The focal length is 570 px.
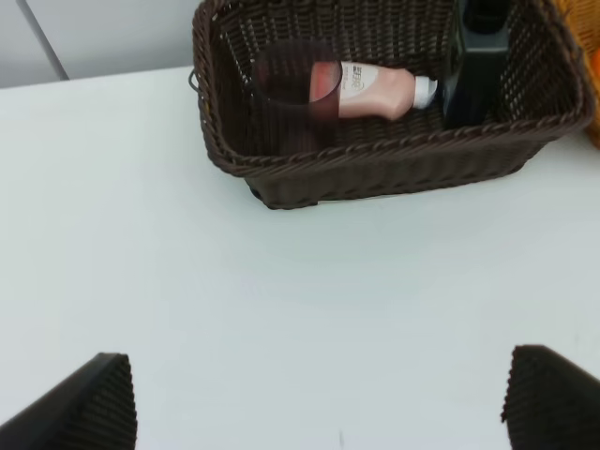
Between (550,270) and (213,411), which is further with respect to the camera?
(550,270)

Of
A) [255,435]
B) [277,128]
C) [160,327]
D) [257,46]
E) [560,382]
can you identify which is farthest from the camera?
[257,46]

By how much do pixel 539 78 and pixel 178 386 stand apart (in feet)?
1.239

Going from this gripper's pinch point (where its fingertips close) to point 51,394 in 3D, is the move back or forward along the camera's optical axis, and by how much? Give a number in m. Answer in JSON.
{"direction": "back", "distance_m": 0.023}

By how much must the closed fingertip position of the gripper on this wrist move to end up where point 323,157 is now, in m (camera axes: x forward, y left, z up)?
(0.278, -0.010, 0.080)

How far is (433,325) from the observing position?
17.65 inches

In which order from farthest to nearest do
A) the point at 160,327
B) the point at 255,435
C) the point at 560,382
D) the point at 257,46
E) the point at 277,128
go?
the point at 257,46 → the point at 277,128 → the point at 160,327 → the point at 255,435 → the point at 560,382

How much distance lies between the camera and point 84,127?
53.7 centimetres

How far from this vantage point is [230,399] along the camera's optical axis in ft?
1.393

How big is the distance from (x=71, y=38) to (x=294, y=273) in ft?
1.145

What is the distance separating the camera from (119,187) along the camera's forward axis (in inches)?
19.99

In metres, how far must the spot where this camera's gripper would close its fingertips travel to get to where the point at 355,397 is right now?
0.317

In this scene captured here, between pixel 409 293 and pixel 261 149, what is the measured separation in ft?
0.615

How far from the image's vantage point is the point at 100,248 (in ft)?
1.579

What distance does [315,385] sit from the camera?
42.8 centimetres

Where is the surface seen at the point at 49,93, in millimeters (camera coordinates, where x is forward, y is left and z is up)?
(556, 248, 130)

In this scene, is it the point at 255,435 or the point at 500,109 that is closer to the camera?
the point at 255,435

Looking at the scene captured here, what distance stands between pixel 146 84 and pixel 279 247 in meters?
0.220

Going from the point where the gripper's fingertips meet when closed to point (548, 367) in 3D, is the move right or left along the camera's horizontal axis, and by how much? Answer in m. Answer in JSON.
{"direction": "right", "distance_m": 0.042}

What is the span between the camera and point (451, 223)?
19.22 inches

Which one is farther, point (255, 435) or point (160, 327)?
point (160, 327)

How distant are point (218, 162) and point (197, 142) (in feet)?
0.436

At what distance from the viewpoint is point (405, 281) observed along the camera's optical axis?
18.31 inches

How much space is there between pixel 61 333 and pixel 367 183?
0.270 metres

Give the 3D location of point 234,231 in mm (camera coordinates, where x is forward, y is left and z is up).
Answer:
(487, 60, -3)

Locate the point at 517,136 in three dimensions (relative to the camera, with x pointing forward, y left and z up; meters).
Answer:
(0.407, -0.151, 0.065)

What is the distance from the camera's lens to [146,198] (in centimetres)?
50.3
